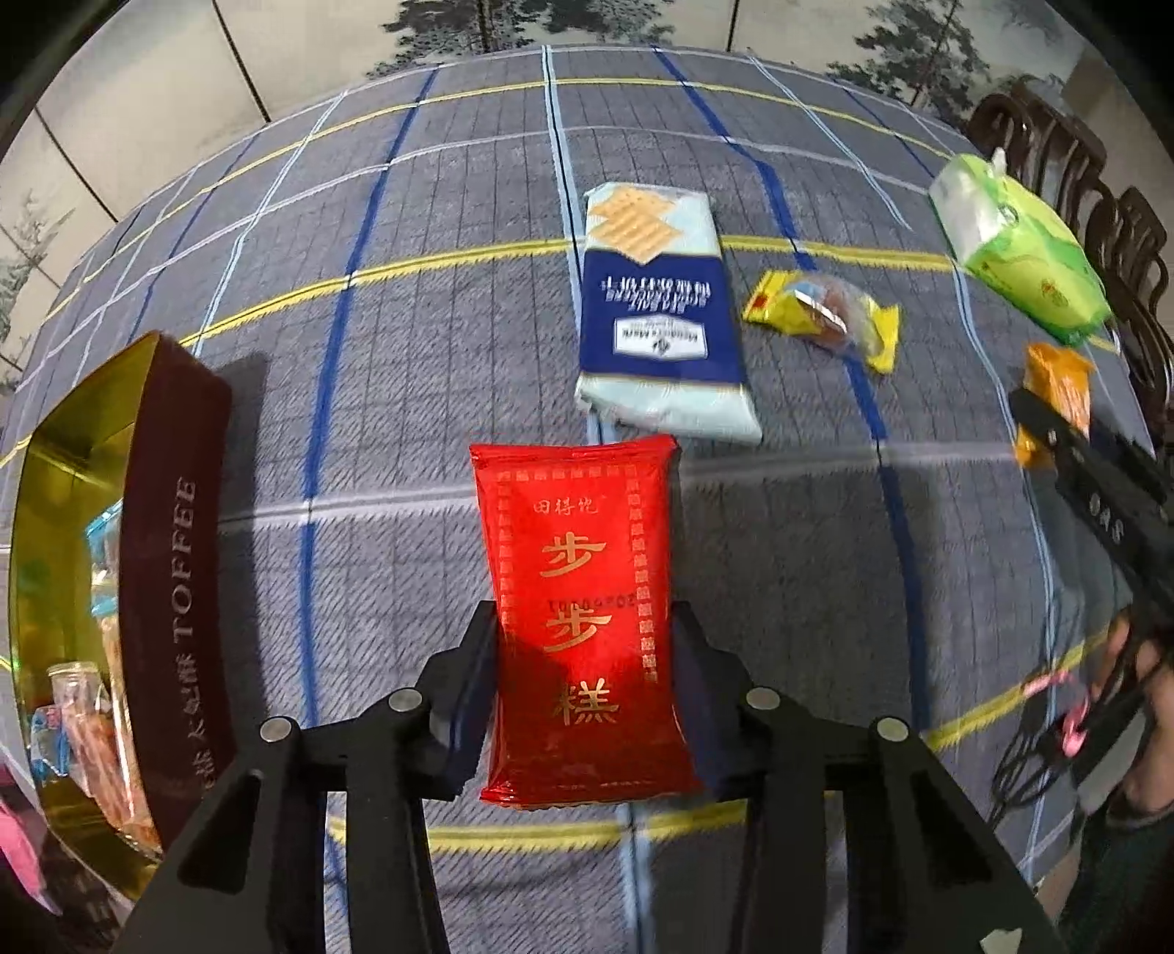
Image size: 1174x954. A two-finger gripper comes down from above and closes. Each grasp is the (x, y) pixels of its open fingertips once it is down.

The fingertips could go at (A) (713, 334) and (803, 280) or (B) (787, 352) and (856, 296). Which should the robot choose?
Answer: B

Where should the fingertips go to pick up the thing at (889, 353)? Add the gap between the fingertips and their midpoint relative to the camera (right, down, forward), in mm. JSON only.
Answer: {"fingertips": [[803, 387], [847, 279]], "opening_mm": 75, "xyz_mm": [98, -69, 153]}

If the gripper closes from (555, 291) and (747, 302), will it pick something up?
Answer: Yes

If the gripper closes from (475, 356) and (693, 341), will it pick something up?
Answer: No

